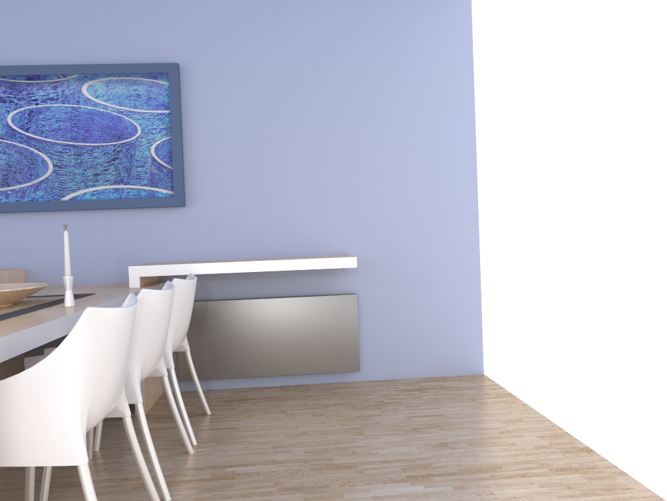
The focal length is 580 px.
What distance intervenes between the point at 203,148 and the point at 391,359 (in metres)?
1.85

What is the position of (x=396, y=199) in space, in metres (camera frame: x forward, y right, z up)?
(3.83, 0.42, 0.33)

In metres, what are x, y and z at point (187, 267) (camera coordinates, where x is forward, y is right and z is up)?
(3.28, -0.83, -0.09)

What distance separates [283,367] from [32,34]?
2.63 meters

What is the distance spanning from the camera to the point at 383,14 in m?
3.80

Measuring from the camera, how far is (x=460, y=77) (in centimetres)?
385

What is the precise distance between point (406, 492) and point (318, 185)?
2142 mm

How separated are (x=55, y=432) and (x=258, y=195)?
237cm

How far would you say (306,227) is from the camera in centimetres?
379

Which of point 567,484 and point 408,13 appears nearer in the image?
point 567,484

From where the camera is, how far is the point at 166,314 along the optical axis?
2.35 meters

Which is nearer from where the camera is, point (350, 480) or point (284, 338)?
point (350, 480)

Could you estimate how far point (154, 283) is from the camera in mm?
3564

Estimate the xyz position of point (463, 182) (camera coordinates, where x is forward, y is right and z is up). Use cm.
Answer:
(386, 87, 45)

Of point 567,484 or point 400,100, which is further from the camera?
point 400,100

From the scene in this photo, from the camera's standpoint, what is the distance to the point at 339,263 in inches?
132

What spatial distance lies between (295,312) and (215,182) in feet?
3.24

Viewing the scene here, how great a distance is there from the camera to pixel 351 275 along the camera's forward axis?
12.5 ft

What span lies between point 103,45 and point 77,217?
1.11 metres

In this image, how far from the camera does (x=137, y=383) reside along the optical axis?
2176 millimetres

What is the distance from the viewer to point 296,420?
305cm
